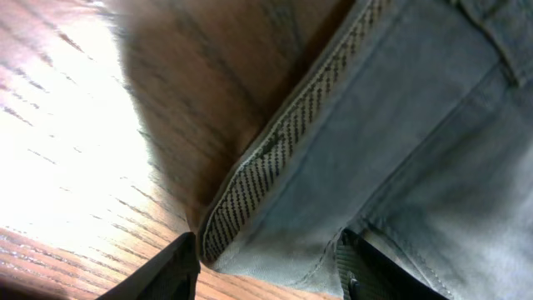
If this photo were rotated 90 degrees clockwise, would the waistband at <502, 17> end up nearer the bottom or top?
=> Bottom
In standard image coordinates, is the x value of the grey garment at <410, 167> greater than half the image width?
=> Yes
